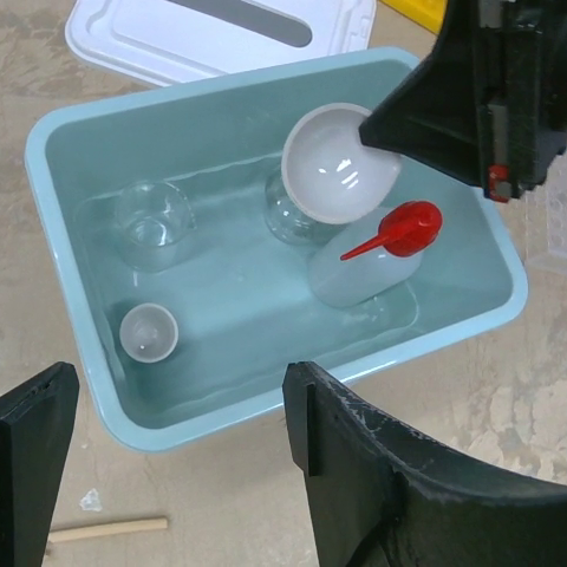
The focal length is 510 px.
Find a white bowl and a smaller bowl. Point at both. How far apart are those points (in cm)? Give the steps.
White bowl: at (340, 174), depth ≈ 29.2 cm
Smaller bowl: at (149, 327), depth ≈ 39.5 cm
Difference in the image plane ≈ 15.6 cm
Depth difference = 39.5 - 29.2 = 10.3 cm
Distance = √(difference in the image plane² + depth difference²) = √(15.6² + 10.3²) = 18.7 cm
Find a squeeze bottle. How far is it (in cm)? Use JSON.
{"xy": [389, 260], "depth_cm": 36.4}
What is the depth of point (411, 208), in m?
0.336
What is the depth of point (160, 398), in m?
0.414
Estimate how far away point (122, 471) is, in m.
0.399
